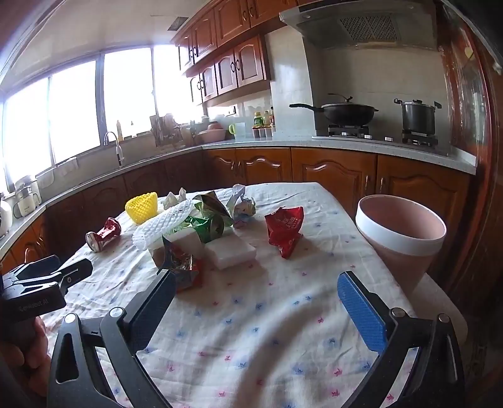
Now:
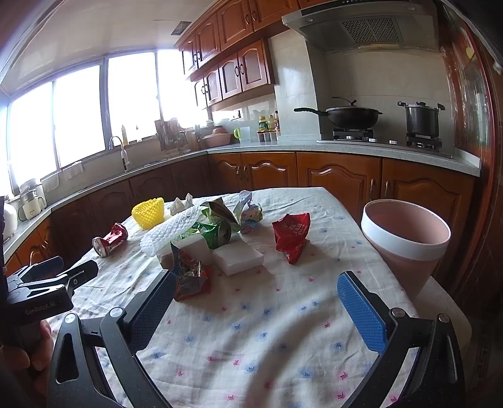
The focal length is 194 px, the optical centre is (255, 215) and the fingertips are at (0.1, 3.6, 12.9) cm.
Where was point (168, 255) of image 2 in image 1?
[160, 248]
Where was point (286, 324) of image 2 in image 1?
[278, 319]
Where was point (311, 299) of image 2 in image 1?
[304, 293]
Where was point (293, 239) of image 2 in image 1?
[286, 233]
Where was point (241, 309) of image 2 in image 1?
[232, 303]
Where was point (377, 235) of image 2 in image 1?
[371, 230]
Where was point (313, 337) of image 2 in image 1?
[306, 333]
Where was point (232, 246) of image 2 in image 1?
[224, 240]
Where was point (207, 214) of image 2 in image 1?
[200, 208]
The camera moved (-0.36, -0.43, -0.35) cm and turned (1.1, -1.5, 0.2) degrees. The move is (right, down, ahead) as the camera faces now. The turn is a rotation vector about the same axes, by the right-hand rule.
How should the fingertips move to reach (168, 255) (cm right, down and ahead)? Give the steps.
Same point in image 1: (160, 248)
Lens distortion: too large to triangulate
Depth ≈ 25.8 cm
Right of the camera ≈ -12.6 cm
Down from the camera ≈ 5.7 cm
From the fingertips = (right, down, depth) - fingertips = (-12.6, 5.7, 25.8) - (0.1, 3.6, 12.9) = (-12.7, 2.1, 12.9) cm
Is that point where the fingertips would close? no
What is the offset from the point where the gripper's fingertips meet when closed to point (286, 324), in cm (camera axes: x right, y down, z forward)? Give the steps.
Same point in image 1: (278, 319)
Lens distortion: too large to triangulate
Depth ≈ 18.4 cm
Right of the camera ≈ 3.4 cm
Down from the camera ≈ 11.7 cm
From the fingertips = (right, down, depth) - fingertips = (3.4, 11.7, 18.4) - (0.1, 3.6, 12.9) = (3.3, 8.1, 5.5) cm
Is that point where the fingertips would close? no
